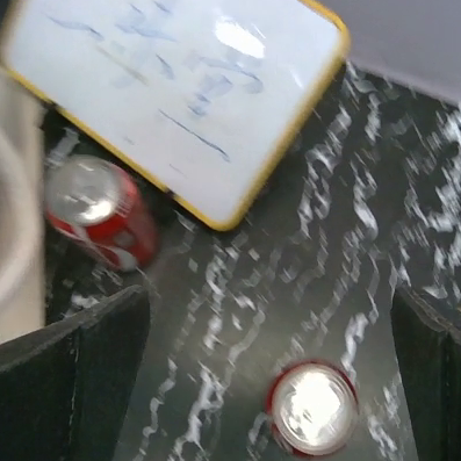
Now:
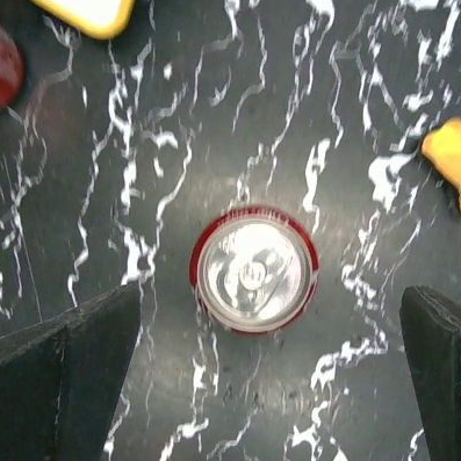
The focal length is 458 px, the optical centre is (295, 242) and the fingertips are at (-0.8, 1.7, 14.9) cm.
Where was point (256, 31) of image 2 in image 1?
[318, 234]
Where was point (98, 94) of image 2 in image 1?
[203, 266]
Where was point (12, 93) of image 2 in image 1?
[148, 258]
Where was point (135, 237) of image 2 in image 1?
[210, 374]
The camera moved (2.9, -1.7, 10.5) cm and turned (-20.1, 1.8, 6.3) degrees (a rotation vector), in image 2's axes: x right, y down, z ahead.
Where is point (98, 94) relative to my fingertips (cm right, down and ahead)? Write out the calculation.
In image 1: (203, 266)
Lens distortion: small
Corrected for the turn = (203, 266) rotated by (20.1, -1.8, -6.3) degrees = (178, 113)
Shift in x = 178 - 98 = 80 px
Pixels from centre = 178 - 295 = -117 px
Depth = (focal length * move right - pixels from centre * move ahead) / shift = (458 * 2.9 - (-117) * 10.5) / 80 = (1328.2 - (-1228.5)) / 80 = 2556.7 / 80 = 32.0 cm
Right of the camera = (x - centre x) * depth / focal length = (98 - 295) * 32.0 / 458 = -13.8 cm
Down from the camera = (y - centre y) * depth / focal length = (94 - 242) * 32.0 / 458 = -10.3 cm
Offset = (right, down, depth) - fingertips = (-13.8, -10.3, 32.0) - (-0.8, 1.7, 14.9) = (-13.0, -12.0, 17.1) cm
Between the fingers? no
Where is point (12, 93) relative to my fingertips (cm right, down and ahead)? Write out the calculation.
In image 1: (148, 258)
Lens distortion: small
Corrected for the turn = (148, 258) rotated by (20.1, -1.8, -6.3) degrees = (118, 110)
Shift in x = 118 - 12 = 106 px
Pixels from centre = 118 - 295 = -177 px
Depth = (focal length * move right - pixels from centre * move ahead) / shift = (458 * 2.9 - (-177) * 10.5) / 106 = (1328.2 - (-1858.5)) / 106 = 3186.7 / 106 = 30.1 cm
Right of the camera ≈ -18.9 cm
Down from the camera ≈ -9.9 cm
Offset = (right, down, depth) - fingertips = (-18.9, -9.9, 30.1) - (-0.8, 1.7, 14.9) = (-18.1, -11.6, 15.2) cm
Between the fingers? no
